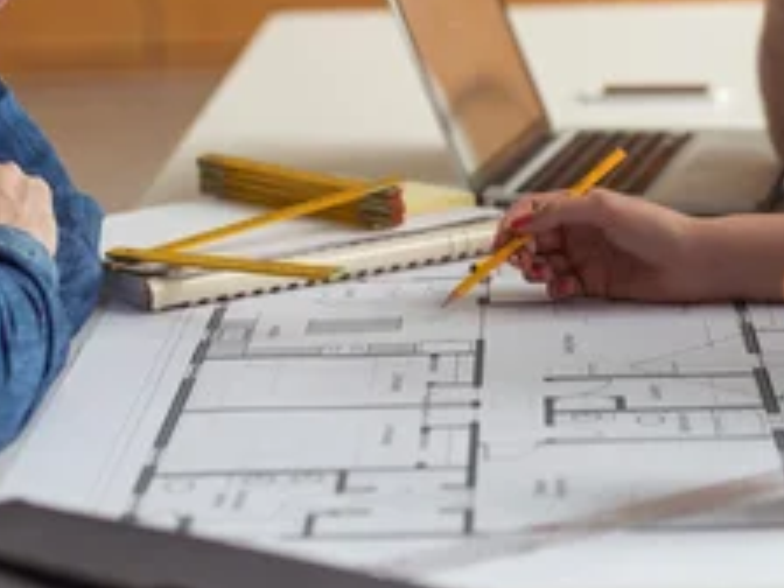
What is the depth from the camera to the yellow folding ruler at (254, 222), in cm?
176.1
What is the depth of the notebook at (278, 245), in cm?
174.3
